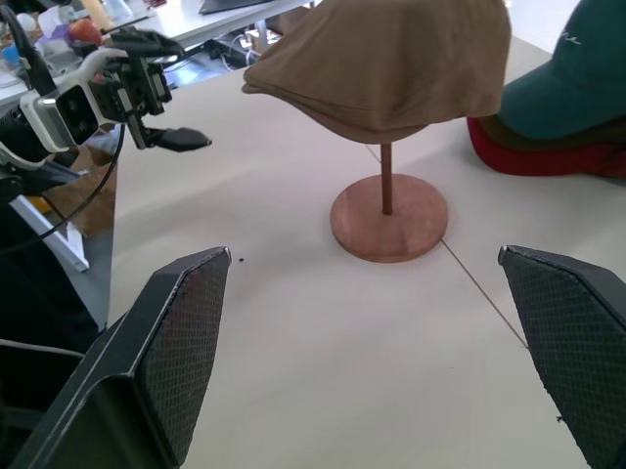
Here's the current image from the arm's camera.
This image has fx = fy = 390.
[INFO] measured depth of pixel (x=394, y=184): 494 millimeters.
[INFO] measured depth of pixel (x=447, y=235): 437 millimeters.
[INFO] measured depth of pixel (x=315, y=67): 292 millimeters.
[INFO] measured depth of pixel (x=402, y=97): 286 millimeters.
